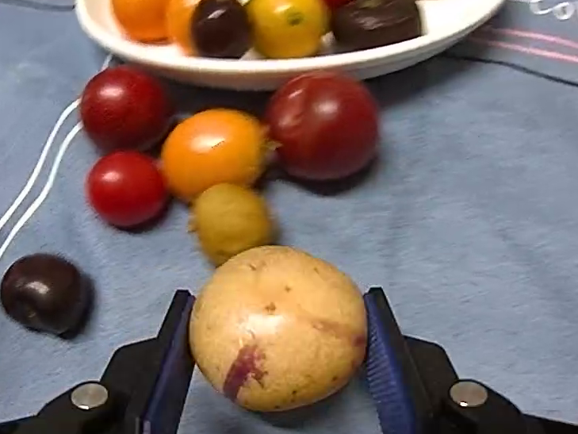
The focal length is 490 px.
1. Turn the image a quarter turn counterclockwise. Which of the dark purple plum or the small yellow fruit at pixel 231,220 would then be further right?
the dark purple plum
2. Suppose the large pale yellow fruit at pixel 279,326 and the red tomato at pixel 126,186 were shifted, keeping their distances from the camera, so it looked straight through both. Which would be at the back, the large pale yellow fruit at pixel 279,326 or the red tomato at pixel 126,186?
the red tomato
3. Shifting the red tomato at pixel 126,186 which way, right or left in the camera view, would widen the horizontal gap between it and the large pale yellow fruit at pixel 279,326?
left
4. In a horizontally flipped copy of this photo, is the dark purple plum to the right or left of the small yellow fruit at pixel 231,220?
right
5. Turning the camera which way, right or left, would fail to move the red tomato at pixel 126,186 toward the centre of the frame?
right
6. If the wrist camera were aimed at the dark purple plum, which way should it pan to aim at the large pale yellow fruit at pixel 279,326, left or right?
right
